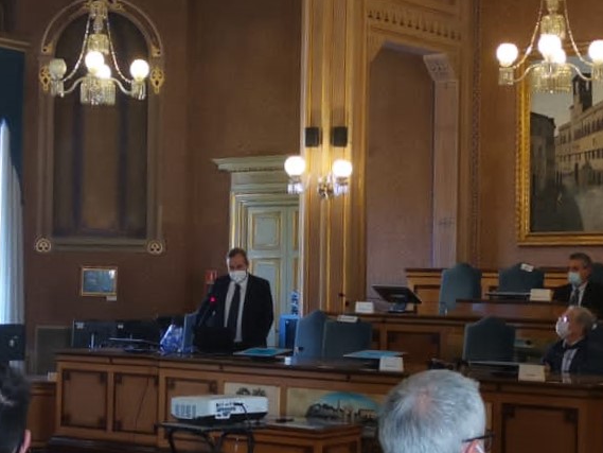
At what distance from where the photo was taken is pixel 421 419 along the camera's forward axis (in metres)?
3.20

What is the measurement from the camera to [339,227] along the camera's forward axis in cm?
1301

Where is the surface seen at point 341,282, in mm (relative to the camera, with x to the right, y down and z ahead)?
(337, 476, 12958)

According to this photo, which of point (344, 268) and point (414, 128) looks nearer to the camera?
point (344, 268)

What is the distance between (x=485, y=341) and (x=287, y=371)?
1583mm

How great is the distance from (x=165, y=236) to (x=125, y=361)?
19.4ft

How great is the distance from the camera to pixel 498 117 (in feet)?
53.3

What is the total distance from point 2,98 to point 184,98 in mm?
2253

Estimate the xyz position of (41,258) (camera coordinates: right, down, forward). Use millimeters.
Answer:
(-2909, 361, 16632)

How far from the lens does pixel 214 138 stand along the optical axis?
56.3 feet

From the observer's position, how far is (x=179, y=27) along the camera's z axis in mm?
17162

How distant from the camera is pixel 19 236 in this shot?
16.3m

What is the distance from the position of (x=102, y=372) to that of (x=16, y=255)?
17.2 feet

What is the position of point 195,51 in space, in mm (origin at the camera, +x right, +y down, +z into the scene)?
(-1231, -2033, 17261)

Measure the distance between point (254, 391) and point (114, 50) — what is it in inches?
290

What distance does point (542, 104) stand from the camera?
15897mm

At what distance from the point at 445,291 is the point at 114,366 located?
14.4 ft

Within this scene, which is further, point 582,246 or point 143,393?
point 582,246

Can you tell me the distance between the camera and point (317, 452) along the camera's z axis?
346 inches

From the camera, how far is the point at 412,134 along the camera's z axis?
16.6 meters

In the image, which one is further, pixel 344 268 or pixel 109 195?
pixel 109 195
